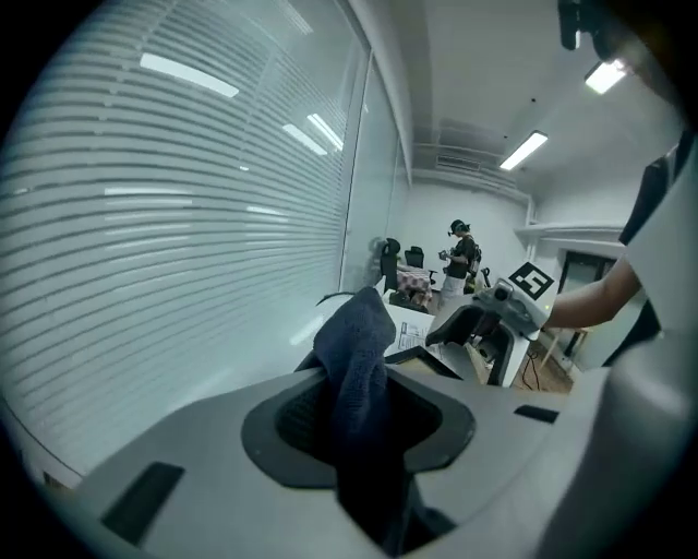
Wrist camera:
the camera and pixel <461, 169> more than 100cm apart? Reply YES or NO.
YES

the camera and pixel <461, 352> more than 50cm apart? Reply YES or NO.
NO

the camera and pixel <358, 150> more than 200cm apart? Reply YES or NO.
NO

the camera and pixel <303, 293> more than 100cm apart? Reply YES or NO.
NO

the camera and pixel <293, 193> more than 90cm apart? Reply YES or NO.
NO

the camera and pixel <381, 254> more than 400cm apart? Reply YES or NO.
NO

